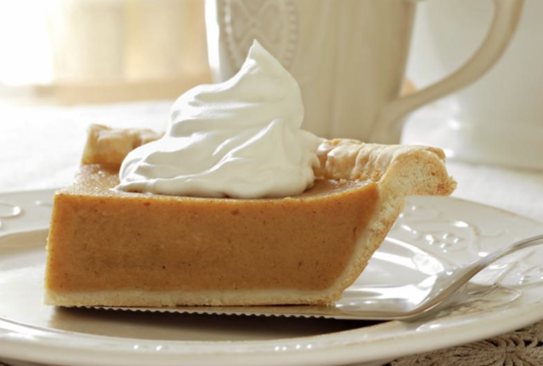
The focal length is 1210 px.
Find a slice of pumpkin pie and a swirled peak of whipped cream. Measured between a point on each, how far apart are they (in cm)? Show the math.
Slice of pumpkin pie: pixel (227, 230), depth ≈ 33.0 cm
Swirled peak of whipped cream: pixel (231, 139), depth ≈ 34.4 cm
Difference across the image ≈ 2.5 cm
Depth difference = 34.4 - 33.0 = 1.4 cm
Distance = √(difference across the image² + depth difference²) = √(2.5² + 1.4²) = 2.9 cm
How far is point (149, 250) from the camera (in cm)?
33.3
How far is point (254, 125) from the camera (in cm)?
34.9
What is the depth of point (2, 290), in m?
0.339
